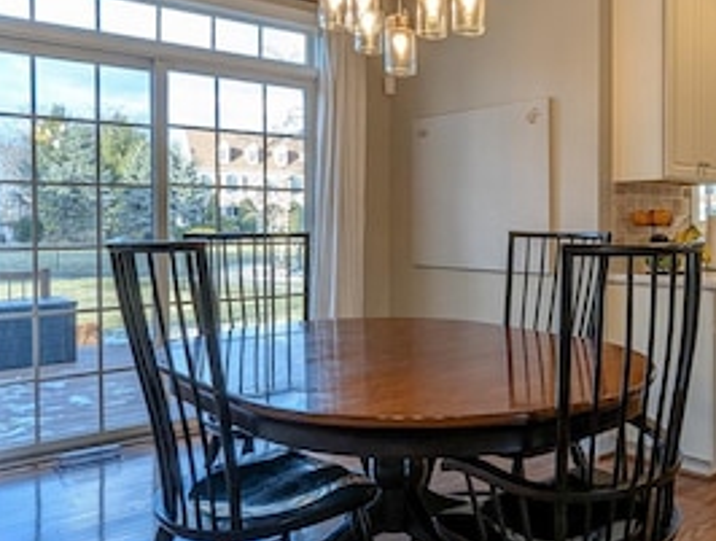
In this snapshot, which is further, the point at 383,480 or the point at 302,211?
the point at 302,211

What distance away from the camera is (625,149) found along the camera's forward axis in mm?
3741

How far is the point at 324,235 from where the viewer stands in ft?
15.5

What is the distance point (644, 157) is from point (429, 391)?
2.30 metres

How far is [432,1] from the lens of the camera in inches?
94.3

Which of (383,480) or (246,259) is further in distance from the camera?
(246,259)

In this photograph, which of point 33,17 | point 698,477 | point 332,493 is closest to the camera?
point 332,493

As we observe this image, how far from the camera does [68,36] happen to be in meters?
4.17

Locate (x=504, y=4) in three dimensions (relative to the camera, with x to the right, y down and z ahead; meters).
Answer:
(0.82, -1.46, 4.28)

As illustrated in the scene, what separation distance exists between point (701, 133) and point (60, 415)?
11.3 ft

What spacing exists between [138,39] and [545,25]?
6.69ft

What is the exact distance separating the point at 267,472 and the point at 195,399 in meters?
0.36

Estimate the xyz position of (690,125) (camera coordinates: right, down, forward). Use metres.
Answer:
(1.65, -0.73, 3.69)

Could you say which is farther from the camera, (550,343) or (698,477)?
(698,477)

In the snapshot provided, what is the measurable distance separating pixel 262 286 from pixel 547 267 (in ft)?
6.36

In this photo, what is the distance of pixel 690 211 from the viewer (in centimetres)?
414

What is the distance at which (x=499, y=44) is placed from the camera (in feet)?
14.1

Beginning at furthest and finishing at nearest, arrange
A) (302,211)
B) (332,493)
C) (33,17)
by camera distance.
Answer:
(302,211), (33,17), (332,493)

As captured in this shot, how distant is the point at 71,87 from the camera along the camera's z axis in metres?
4.23

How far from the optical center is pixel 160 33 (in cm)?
442

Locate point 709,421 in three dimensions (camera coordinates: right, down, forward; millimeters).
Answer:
(1536, 665, 3215)

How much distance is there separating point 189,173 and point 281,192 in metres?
0.52

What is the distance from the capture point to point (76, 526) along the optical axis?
328 cm
